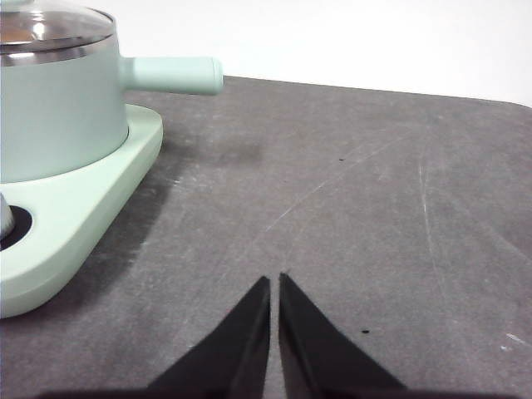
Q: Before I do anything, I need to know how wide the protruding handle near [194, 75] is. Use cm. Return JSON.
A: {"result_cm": 2.8}
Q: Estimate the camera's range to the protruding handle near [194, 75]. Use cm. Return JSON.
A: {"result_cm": 31.3}
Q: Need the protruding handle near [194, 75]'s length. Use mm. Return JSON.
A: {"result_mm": 80}
